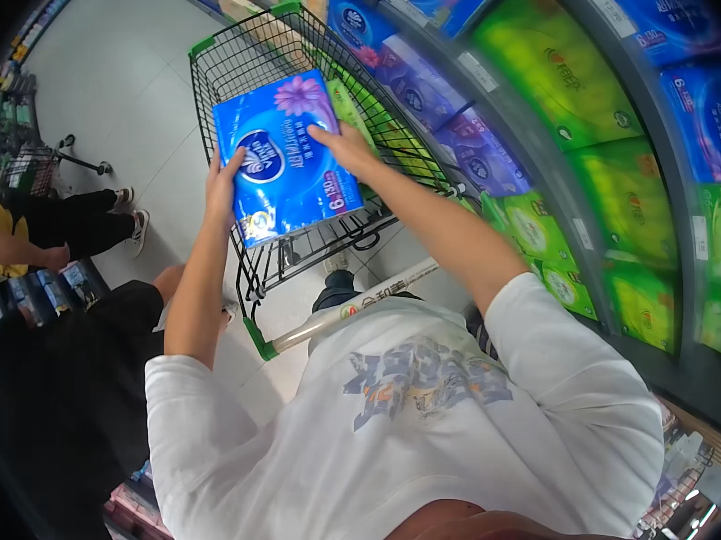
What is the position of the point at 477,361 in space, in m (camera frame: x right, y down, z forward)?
(0.138, 0.109, 0.296)

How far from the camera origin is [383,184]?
1.172ft

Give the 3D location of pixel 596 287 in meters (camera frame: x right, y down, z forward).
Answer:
(0.664, 0.048, 0.572)

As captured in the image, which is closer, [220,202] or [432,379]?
[432,379]

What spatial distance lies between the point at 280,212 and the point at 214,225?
0.106 m

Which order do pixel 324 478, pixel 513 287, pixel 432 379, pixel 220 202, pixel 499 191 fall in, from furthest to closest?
pixel 499 191, pixel 220 202, pixel 432 379, pixel 513 287, pixel 324 478

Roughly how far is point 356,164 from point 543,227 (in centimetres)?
60.4

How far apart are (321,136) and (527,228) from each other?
2.237 feet

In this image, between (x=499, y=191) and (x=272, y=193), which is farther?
(x=499, y=191)

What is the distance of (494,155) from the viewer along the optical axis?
1.937ft

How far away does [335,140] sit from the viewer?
1.232 feet

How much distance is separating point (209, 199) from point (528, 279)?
42.5 centimetres

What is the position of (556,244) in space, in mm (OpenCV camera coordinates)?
(567, -76, 658)

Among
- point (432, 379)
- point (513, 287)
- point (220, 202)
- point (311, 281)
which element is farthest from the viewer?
point (311, 281)

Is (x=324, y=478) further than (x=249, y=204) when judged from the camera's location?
No

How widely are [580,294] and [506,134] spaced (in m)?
0.574

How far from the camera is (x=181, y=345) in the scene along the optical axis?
0.920 feet

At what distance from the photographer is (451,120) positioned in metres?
0.616

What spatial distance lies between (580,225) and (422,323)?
1.644 feet

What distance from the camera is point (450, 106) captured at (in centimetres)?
55.8

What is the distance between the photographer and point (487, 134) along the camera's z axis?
0.575 m

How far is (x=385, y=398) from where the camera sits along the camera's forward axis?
231 millimetres

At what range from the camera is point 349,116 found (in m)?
0.602
